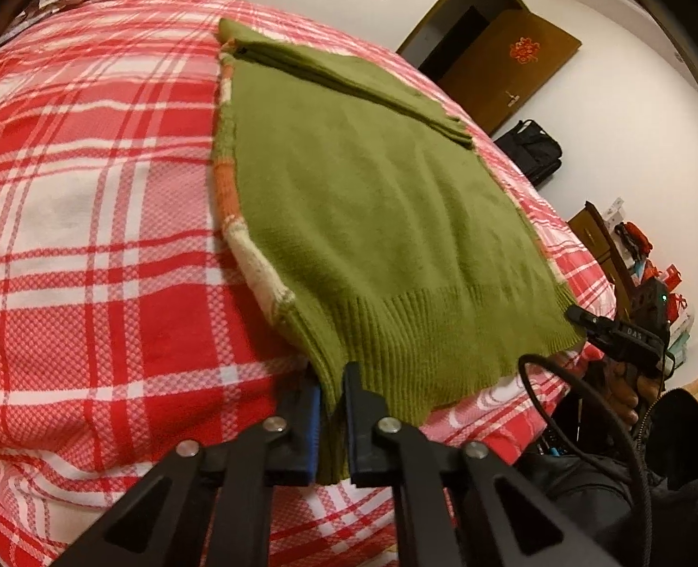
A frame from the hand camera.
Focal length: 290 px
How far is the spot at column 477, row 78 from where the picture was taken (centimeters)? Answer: Depth: 206.9 cm.
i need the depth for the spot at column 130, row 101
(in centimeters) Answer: Estimated at 10.6 cm.
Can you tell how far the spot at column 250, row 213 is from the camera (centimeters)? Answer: Looks like 11.8 cm.
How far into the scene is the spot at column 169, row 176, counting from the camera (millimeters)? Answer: The depth is 106 mm.
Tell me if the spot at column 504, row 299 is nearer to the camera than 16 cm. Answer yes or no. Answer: no
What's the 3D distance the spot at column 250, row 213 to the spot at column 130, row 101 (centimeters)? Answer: ~12.3 cm
